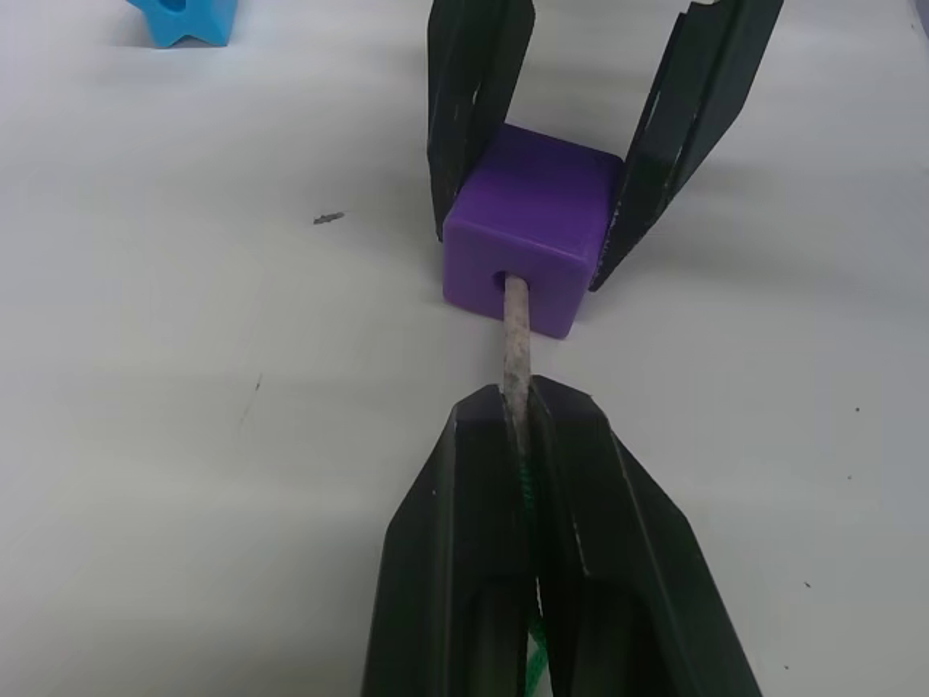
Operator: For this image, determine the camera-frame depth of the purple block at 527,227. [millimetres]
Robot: 106mm.
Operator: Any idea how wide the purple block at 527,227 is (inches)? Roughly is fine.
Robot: 1in.
